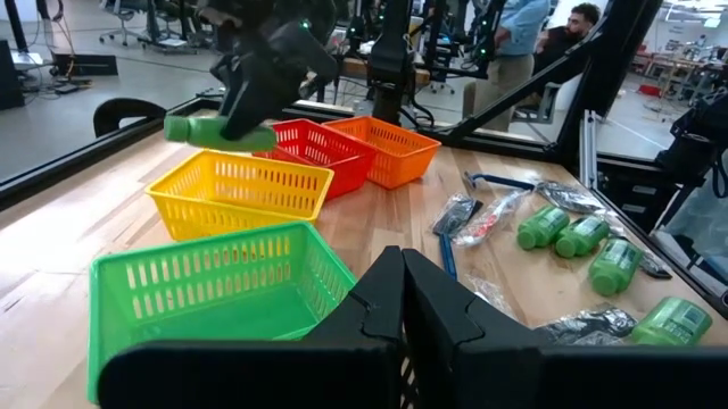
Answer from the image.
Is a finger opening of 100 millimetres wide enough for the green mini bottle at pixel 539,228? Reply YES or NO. YES.
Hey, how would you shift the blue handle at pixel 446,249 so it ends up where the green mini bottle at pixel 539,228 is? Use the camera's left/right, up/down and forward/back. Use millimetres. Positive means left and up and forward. [-127, 23, 29]
